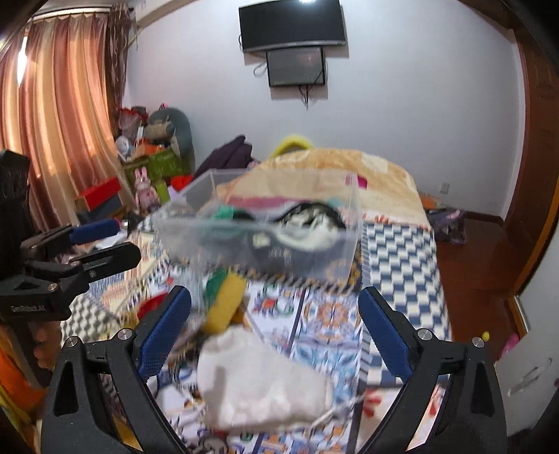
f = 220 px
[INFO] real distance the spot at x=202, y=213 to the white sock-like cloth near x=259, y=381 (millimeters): 294
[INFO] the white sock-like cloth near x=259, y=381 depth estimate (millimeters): 130
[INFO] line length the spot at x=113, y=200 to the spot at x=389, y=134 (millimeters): 1867
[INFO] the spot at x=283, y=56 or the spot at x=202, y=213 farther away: spot at x=283, y=56
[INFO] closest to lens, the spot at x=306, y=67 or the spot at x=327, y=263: spot at x=327, y=263
